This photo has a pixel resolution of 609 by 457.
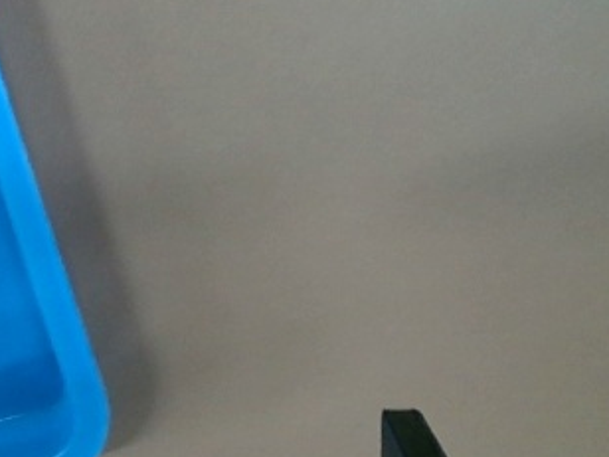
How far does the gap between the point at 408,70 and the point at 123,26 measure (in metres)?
0.125

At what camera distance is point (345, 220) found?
1.139 feet

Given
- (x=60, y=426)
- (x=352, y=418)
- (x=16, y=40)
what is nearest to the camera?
(x=16, y=40)

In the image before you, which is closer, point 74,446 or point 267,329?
point 74,446

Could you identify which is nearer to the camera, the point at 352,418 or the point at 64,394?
the point at 64,394

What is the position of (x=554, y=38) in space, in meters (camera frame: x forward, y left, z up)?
(0.333, -0.105, 0.081)

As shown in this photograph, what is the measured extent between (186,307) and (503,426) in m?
0.155

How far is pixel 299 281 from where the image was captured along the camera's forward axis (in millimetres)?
353

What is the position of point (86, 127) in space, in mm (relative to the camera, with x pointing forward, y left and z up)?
(329, 97, 45)

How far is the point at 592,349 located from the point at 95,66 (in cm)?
25.6

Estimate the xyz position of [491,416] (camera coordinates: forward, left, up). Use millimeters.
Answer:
(374, -84, -85)

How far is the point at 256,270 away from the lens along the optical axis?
350 mm

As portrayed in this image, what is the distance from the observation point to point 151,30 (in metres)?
0.321

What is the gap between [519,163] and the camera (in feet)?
1.133

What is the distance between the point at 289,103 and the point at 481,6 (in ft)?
0.297

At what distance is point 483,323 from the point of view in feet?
1.190

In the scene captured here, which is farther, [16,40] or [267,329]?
[267,329]

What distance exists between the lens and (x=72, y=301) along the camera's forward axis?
0.314 metres

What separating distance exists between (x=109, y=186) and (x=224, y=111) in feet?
0.202

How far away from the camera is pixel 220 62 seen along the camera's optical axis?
32.6 cm

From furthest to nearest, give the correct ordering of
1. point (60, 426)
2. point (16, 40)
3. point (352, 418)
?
point (352, 418) > point (60, 426) > point (16, 40)

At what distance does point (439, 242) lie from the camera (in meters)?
0.352

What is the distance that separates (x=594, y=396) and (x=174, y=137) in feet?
0.733
